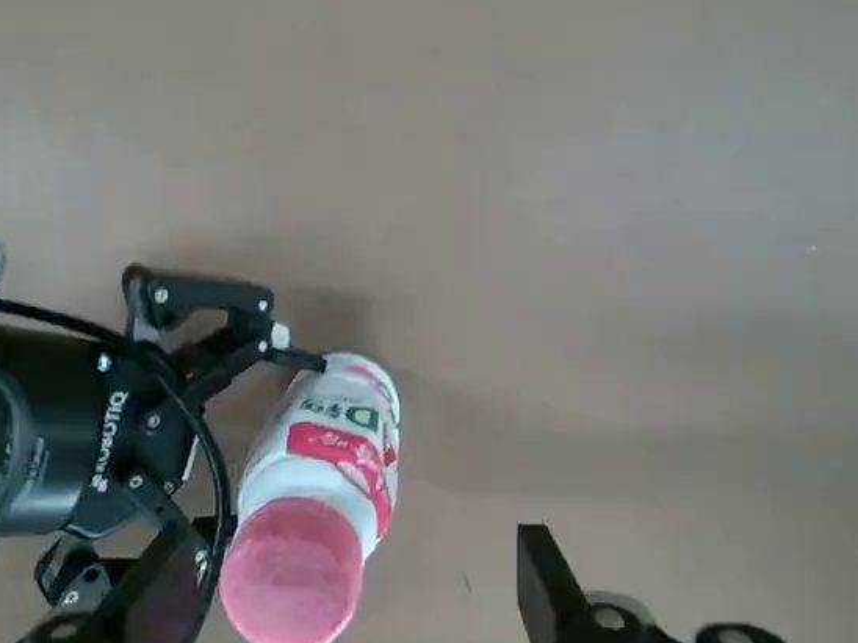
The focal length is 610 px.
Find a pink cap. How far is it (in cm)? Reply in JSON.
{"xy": [293, 571], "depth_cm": 17.3}
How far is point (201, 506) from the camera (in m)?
0.356
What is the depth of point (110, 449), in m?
0.226
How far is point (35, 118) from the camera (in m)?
0.353
